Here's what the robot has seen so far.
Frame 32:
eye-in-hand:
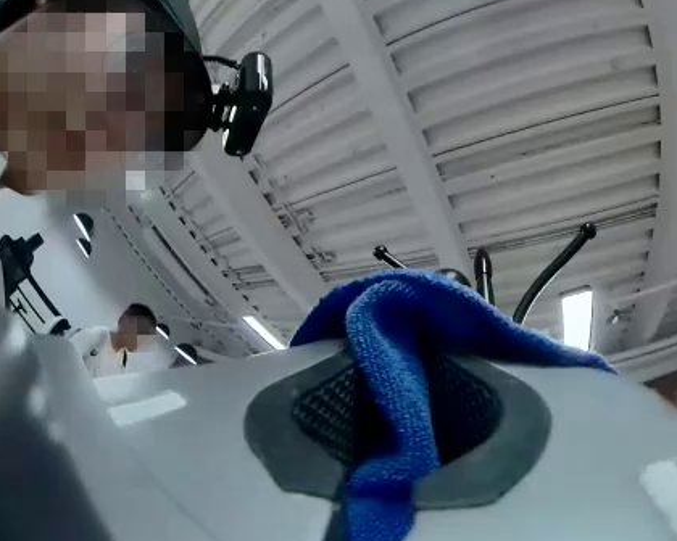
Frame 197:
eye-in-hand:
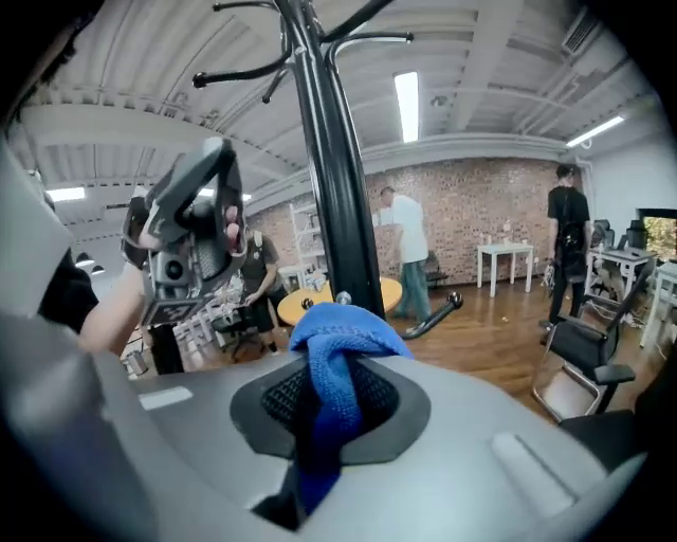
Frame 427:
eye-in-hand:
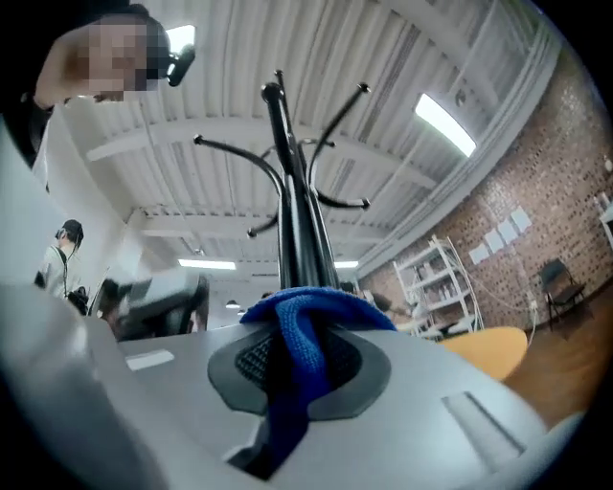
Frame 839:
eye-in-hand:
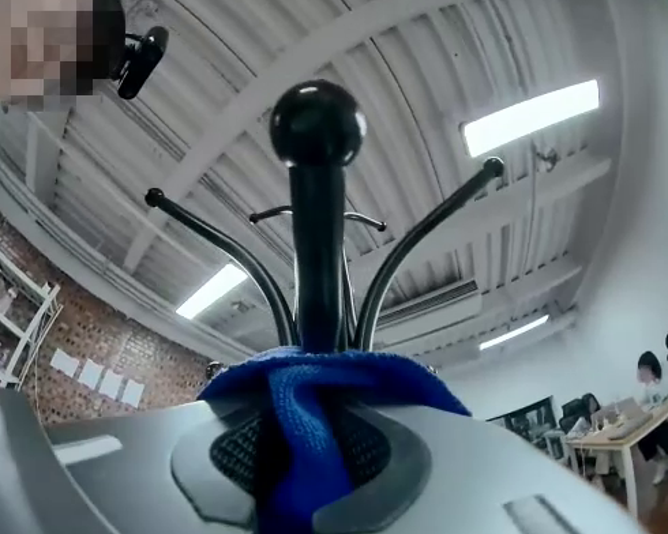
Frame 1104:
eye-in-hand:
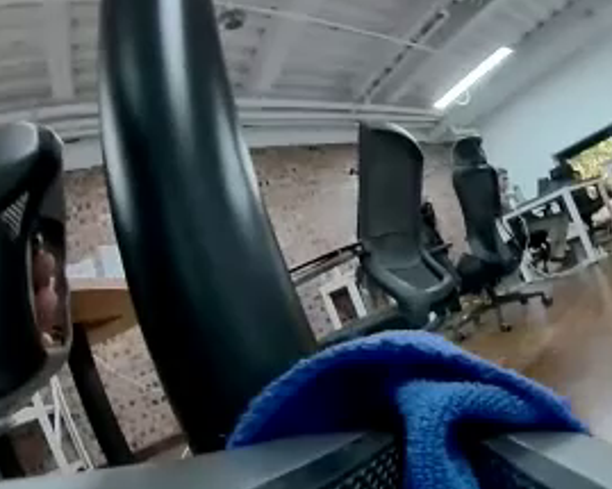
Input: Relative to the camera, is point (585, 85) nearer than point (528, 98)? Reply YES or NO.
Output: YES
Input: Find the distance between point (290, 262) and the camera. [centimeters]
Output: about 359.6cm
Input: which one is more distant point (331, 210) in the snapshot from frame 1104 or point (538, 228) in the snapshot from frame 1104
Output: point (331, 210) in the snapshot from frame 1104
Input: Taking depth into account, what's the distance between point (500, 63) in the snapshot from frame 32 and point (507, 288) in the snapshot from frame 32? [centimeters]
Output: about 190.0cm
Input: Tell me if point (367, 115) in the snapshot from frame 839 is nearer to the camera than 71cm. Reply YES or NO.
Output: NO
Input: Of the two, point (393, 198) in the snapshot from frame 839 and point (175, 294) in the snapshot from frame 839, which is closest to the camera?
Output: point (393, 198) in the snapshot from frame 839
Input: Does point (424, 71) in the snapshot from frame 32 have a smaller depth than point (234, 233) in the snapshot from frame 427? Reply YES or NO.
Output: YES
